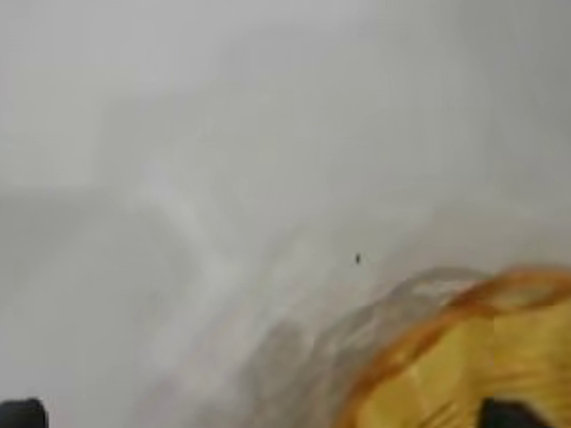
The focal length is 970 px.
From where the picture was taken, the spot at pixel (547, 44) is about 26 centimeters away.
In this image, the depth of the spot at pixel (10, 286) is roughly 24 centimeters.
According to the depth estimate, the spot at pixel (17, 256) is 24 centimeters from the camera.
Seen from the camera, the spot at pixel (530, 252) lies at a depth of 26 centimeters.
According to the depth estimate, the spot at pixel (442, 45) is 26 centimeters from the camera.
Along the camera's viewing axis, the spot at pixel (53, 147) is 25 centimeters out.
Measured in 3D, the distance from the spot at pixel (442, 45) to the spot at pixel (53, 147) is 10 centimeters.
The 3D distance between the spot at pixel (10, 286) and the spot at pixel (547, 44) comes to 15 centimeters.
